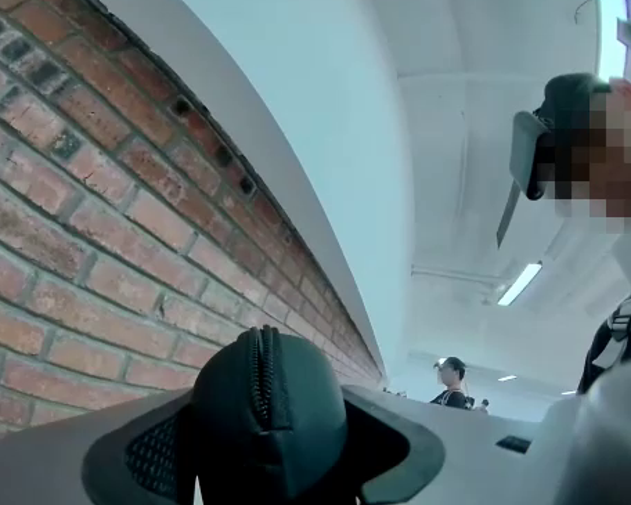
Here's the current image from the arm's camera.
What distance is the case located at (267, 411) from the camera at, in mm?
60 mm

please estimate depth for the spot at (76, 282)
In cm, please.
15.5 cm

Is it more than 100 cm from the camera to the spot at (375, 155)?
No

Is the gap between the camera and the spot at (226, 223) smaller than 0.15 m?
No

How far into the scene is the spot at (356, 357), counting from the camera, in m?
1.436 m

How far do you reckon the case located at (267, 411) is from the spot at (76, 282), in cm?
29.7 cm

